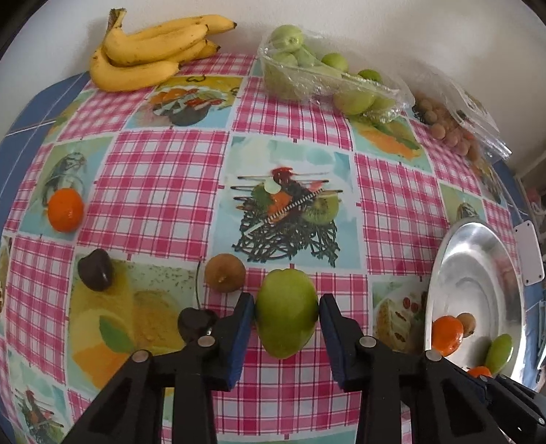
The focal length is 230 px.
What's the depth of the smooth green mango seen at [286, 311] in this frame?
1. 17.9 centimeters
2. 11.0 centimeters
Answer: 2.
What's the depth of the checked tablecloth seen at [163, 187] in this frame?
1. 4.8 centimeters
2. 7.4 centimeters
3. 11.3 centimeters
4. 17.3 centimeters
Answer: 4.
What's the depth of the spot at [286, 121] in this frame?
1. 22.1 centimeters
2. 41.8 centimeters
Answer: 1.
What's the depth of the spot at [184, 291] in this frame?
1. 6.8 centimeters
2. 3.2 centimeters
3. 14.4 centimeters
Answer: 3.
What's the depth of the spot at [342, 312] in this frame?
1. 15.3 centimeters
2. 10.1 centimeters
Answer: 1.
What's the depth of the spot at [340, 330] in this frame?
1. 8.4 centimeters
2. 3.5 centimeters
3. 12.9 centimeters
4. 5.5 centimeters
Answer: 1.
